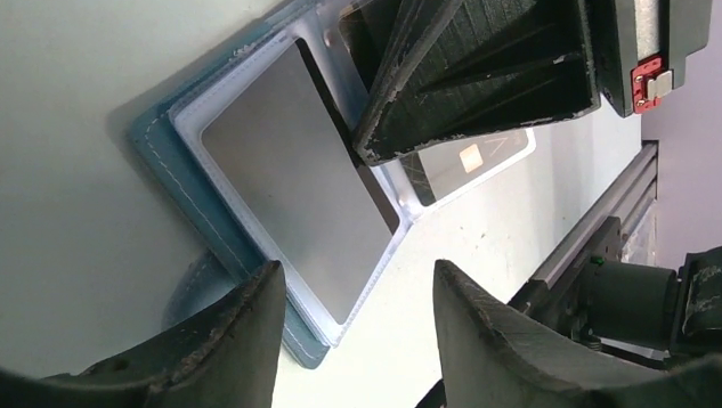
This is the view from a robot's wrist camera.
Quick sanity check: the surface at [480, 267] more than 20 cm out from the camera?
yep
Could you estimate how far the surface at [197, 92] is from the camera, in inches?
around 5.0 in
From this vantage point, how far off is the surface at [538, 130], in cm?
around 32.4 cm
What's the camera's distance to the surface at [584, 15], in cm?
around 12.9 cm
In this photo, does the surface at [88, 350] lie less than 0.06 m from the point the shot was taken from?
nope
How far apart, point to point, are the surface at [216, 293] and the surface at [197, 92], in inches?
around 2.3 in
